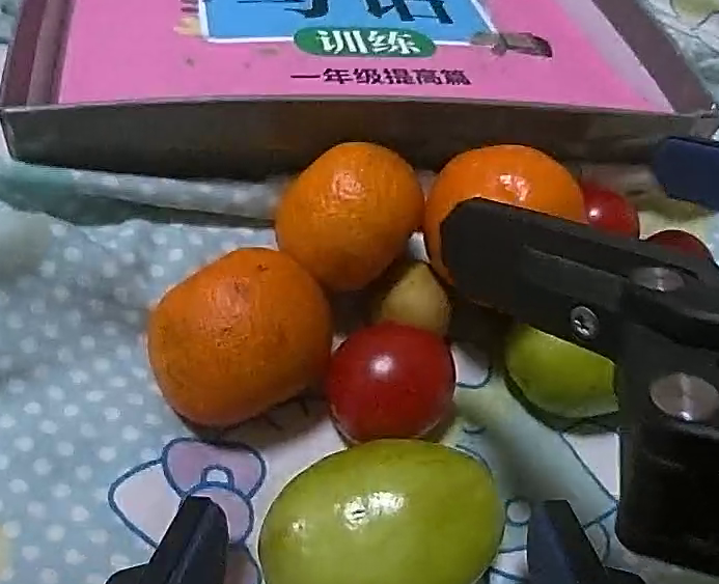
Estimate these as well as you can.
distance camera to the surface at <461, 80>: 21.2 centimetres.
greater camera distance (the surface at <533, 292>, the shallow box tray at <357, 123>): The shallow box tray at <357, 123>.
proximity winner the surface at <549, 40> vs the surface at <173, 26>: The surface at <173, 26>.
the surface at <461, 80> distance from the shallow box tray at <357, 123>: 7.1 centimetres.
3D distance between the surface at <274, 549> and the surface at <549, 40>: 22.2 centimetres.
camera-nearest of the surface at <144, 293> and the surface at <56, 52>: The surface at <144, 293>.
